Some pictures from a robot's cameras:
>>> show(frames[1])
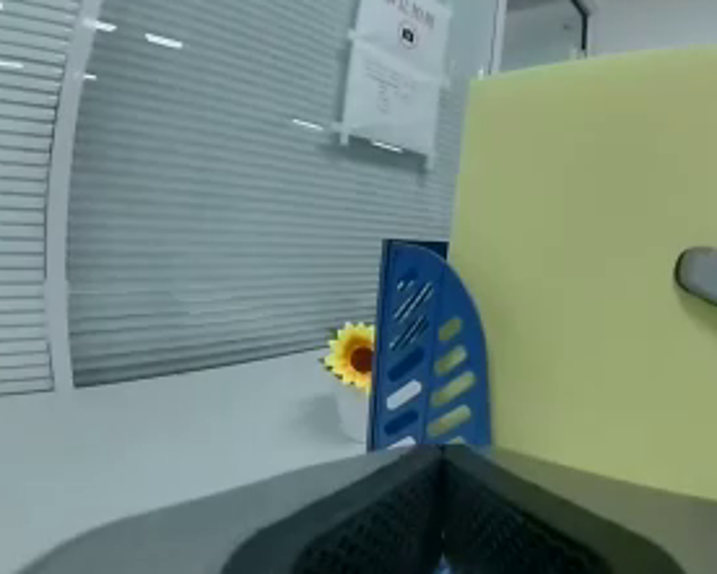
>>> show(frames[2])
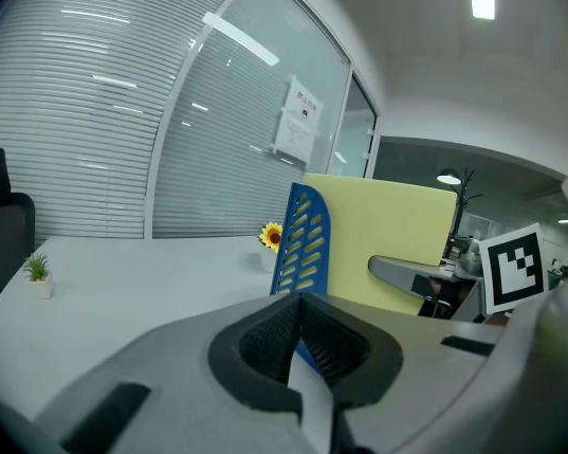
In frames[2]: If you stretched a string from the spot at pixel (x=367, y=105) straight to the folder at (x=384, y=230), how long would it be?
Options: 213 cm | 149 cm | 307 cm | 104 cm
213 cm
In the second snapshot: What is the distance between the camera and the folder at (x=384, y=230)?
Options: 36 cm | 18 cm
18 cm
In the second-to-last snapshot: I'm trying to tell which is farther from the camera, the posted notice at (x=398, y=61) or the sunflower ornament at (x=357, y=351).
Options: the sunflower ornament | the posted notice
the posted notice
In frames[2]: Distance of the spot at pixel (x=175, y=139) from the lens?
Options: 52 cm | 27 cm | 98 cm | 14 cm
52 cm
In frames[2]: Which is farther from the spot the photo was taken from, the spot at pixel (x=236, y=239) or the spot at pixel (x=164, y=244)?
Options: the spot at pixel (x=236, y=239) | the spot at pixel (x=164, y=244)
the spot at pixel (x=236, y=239)
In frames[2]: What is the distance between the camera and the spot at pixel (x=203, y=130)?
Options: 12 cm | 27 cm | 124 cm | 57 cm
57 cm
